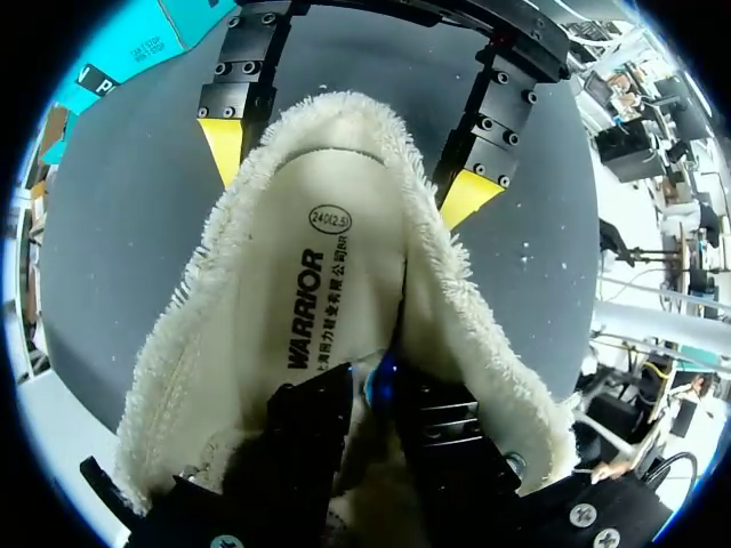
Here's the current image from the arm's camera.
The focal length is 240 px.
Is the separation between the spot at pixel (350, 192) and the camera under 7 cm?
nope

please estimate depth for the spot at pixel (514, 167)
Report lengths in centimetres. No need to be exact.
7 cm

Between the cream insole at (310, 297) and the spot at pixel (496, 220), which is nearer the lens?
the cream insole at (310, 297)

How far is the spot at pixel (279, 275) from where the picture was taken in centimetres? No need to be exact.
9 cm

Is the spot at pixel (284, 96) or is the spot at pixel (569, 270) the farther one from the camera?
the spot at pixel (569, 270)

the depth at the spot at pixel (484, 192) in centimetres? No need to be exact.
8 cm

